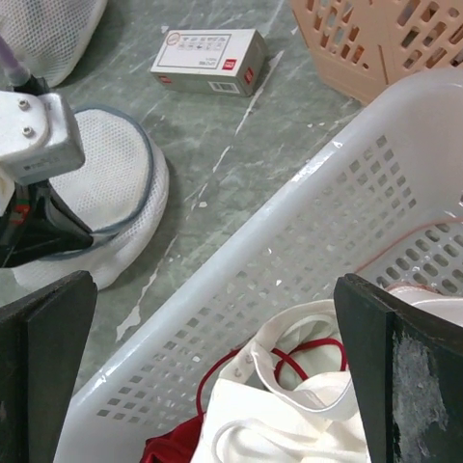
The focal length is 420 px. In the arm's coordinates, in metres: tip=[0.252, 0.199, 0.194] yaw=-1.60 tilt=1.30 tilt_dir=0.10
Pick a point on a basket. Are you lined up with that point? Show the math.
Basket: pixel (462, 147)
Going straight down, the gripper lands at: (329, 343)
Error right in the picture ≈ 0.101 m
Error up in the picture ≈ 0.098 m
Picture right, in the arm's axes = (cos(yaw), sin(yaw)) = (cos(-1.60), sin(-1.60)) = (-0.029, -1.000)
Picture up, in the arm's axes = (-sin(yaw), cos(yaw)) = (1.000, -0.029)
Move = error right · picture right + error up · picture up = 0.101 · (-0.029, -1.000) + 0.098 · (1.000, -0.029) = (0.095, -0.104) m
Target = tip + move = (0.252, 0.199) + (0.095, -0.104) = (0.347, 0.095) m
Distance to move = √(0.095² + (-0.104)²) = 0.141 m
Lined up (within 0.02 m)? 0.141 ≥ 0.02, so no
